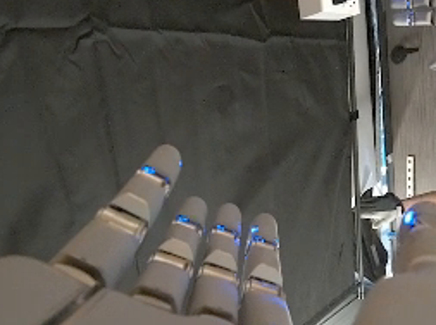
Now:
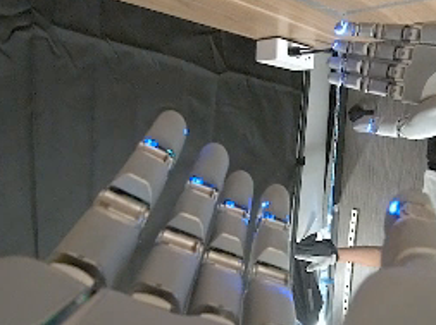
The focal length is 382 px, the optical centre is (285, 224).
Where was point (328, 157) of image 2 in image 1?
[374, 107]
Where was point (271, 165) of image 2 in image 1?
[326, 125]
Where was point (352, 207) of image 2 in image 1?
[407, 154]
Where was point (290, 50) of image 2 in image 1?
out of view
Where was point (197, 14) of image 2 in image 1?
out of view
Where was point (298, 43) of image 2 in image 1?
out of view
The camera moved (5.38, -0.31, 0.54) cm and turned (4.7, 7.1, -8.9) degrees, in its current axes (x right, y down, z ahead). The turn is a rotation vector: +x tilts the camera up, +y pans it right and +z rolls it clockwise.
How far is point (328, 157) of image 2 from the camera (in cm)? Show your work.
Same point in image 1: (374, 107)
Lens distortion: small, but non-square pixels can throw off triangulation
Estimated depth: about 223.7 cm
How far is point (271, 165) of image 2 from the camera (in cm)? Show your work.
Same point in image 1: (326, 125)
Lens distortion: small, but non-square pixels can throw off triangulation
Estimated depth: about 112.6 cm
